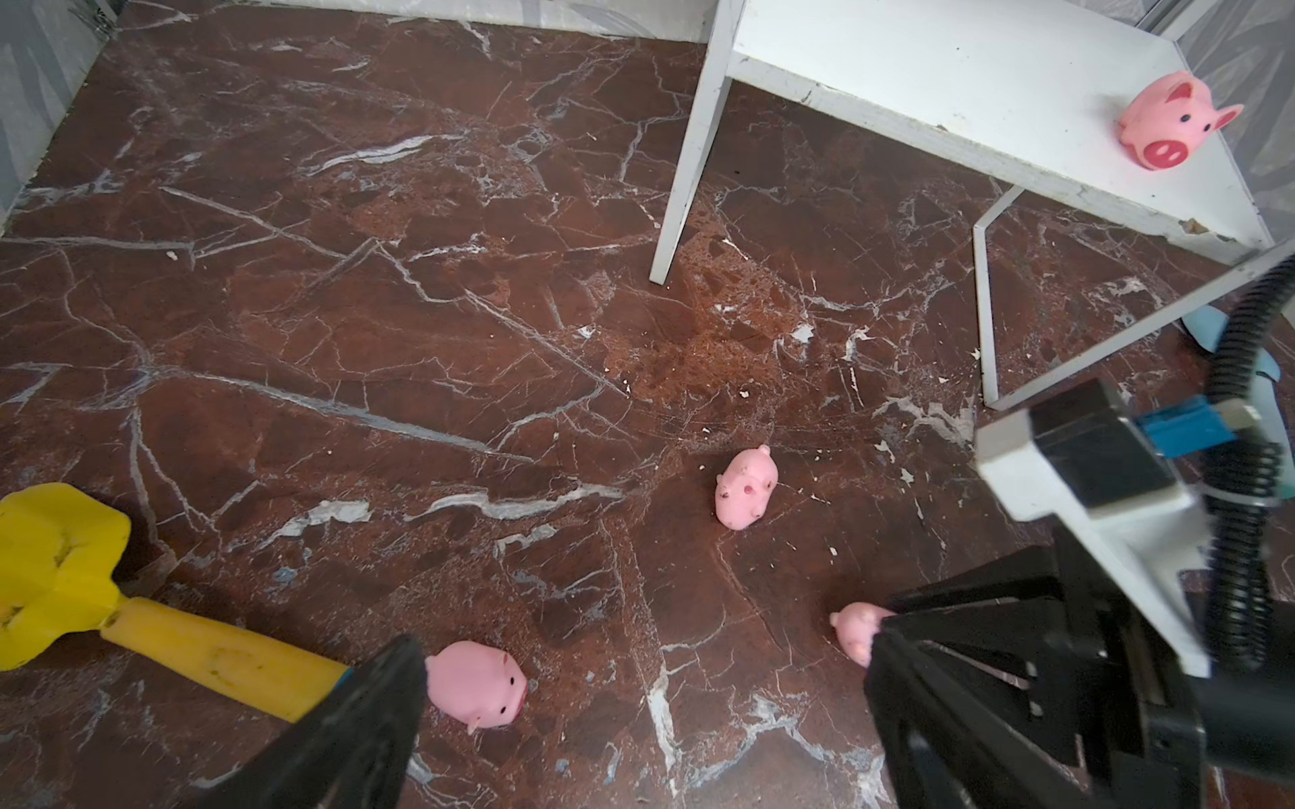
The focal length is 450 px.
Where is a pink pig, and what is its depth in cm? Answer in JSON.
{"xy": [749, 481], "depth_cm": 26.9}
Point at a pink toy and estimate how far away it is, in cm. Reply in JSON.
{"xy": [474, 675], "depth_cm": 21.3}
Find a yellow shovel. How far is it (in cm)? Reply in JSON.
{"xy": [182, 644], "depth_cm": 20.1}
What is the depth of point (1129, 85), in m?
0.27
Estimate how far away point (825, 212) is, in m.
0.43
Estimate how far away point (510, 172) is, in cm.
38.7
